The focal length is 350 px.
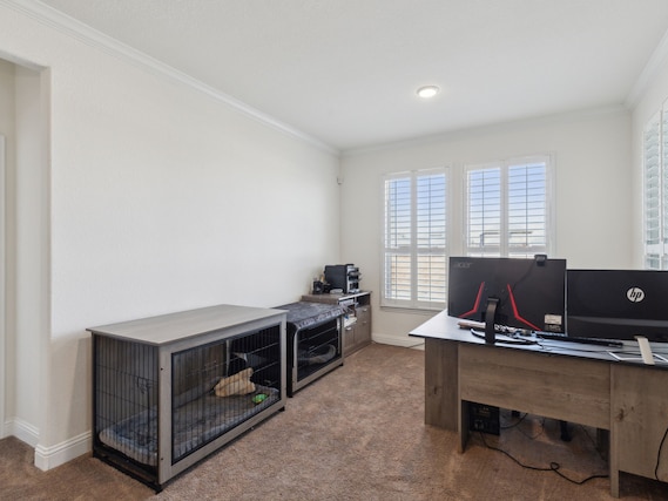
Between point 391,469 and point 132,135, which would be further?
point 132,135

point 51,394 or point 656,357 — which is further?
point 51,394

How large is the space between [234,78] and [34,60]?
4.10 feet

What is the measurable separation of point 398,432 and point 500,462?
643 millimetres

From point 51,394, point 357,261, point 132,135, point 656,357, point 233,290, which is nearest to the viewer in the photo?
point 656,357

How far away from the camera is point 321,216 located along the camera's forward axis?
4.51 meters

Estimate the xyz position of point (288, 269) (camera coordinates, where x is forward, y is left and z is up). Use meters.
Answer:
(3.93, 0.52, -0.21)

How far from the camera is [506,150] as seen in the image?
12.5ft

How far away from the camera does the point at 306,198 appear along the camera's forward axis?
167 inches

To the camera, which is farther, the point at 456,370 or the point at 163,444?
the point at 456,370

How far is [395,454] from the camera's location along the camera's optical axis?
213cm

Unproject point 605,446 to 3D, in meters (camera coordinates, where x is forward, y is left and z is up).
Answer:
(2.02, -1.60, -1.16)

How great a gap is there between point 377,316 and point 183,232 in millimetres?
2769

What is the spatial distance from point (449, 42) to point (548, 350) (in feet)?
6.58

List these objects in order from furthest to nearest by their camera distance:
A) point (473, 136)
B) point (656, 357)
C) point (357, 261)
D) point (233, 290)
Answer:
point (357, 261) → point (473, 136) → point (233, 290) → point (656, 357)

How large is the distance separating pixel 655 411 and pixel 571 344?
45 cm

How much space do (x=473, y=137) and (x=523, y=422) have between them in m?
2.96

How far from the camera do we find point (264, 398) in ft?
8.58

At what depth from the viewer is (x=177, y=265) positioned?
8.97 ft

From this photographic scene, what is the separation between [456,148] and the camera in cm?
409

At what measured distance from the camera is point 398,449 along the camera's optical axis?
2177 millimetres

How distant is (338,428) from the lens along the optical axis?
244 cm

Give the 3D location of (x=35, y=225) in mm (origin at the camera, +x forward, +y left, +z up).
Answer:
(2137, 1820, 151)
